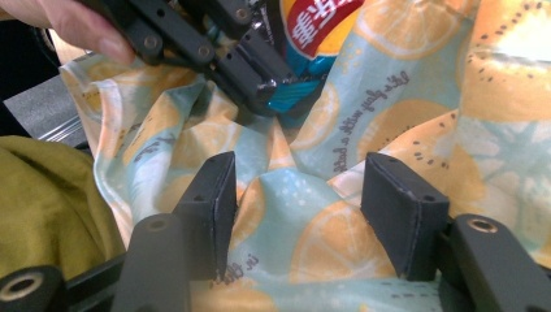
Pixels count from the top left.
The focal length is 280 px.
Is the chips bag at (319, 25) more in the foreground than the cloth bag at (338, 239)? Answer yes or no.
no
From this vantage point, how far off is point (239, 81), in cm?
14
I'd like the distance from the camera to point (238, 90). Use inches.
6
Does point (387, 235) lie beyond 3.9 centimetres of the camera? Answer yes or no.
yes
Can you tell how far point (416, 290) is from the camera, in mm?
71
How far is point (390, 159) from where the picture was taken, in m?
0.09
